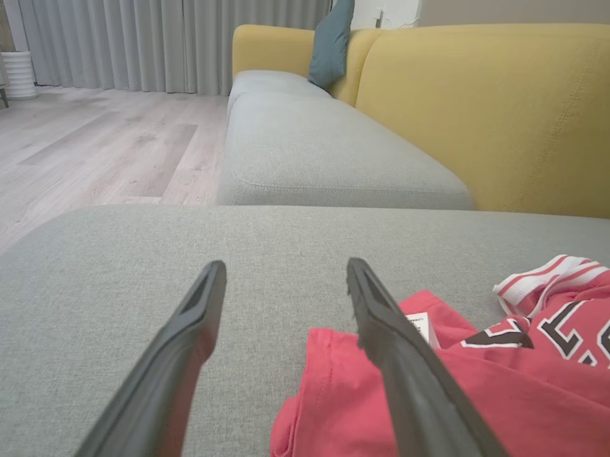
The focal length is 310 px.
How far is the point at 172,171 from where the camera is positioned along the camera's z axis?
1.440 meters

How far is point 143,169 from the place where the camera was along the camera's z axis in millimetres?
1429

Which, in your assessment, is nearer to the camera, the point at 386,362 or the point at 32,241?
the point at 386,362

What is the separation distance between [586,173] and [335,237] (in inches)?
23.59

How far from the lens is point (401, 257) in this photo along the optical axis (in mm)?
346

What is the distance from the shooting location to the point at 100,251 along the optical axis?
0.312 meters

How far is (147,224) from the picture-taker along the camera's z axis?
36.9 centimetres

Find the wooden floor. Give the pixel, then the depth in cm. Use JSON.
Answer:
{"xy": [37, 145], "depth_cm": 155.5}

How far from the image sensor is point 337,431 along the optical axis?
0.575 ft

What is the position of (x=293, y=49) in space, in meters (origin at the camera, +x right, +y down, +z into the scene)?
(-0.095, -1.417, 2.498)

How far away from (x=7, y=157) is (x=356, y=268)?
6.466 feet

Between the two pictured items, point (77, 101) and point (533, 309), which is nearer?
point (533, 309)

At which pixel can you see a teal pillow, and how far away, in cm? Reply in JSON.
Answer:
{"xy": [330, 44], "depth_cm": 173.2}

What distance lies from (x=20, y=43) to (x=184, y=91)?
1547mm

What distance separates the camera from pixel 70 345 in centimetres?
21.1

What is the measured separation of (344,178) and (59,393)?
56.5cm

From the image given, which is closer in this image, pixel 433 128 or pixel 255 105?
pixel 433 128

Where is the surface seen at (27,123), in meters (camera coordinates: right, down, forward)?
(-1.806, -0.692, 1.880)

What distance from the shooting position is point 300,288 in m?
0.286
